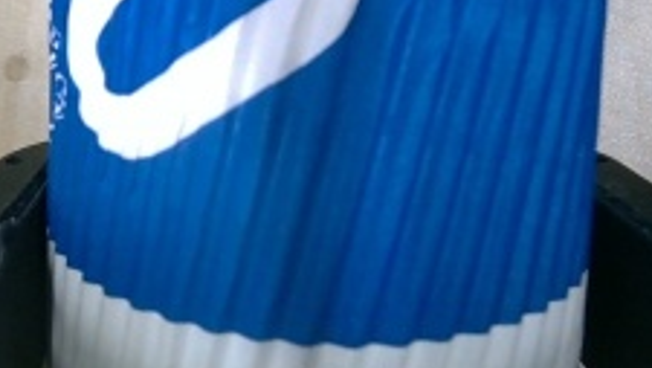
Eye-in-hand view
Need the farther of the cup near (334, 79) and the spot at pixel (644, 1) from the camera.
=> the spot at pixel (644, 1)
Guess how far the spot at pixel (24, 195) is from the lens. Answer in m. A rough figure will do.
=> about 0.08 m
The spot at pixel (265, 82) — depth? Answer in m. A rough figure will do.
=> about 0.05 m
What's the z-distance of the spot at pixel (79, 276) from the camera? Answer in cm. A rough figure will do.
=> about 6 cm
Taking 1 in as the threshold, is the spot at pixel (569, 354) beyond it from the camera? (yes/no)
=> yes
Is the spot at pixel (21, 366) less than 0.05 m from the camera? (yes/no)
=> no
